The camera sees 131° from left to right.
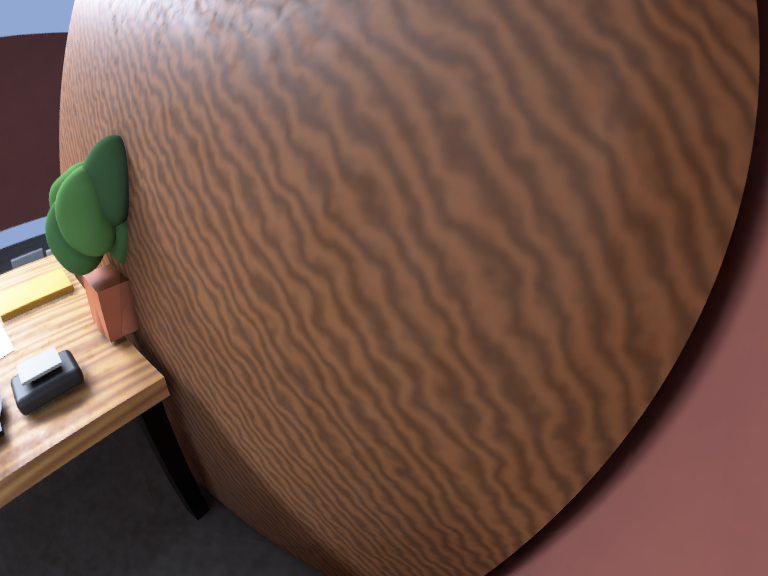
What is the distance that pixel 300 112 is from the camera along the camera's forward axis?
0.32 metres

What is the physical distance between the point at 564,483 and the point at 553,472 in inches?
1.06

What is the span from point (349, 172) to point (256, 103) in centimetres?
16.3

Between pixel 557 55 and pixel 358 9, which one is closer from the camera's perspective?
pixel 557 55

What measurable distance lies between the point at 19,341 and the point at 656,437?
142.0cm

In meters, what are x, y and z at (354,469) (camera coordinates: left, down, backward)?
(0.048, 0.297, -0.494)

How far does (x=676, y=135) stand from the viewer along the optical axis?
17.6 centimetres

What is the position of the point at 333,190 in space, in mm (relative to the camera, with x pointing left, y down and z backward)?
(53, -102, -339)

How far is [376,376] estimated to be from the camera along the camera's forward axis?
0.40 metres

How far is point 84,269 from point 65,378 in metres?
0.27

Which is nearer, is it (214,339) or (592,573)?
(592,573)

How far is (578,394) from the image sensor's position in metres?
0.29

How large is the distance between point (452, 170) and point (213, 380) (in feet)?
2.00

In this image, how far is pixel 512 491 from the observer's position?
36.5 centimetres

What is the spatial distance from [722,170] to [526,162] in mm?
182

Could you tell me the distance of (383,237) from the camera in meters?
0.33

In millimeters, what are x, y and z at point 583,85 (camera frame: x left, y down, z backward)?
(-159, -162, -201)

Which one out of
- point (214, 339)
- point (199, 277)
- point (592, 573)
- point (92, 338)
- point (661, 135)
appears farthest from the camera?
point (92, 338)

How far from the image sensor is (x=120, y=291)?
2.231 feet

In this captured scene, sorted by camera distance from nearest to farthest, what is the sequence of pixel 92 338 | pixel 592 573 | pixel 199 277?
pixel 592 573
pixel 199 277
pixel 92 338

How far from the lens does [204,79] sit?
372mm

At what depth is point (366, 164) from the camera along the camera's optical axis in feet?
1.02

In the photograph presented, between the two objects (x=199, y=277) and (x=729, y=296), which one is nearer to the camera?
(x=729, y=296)
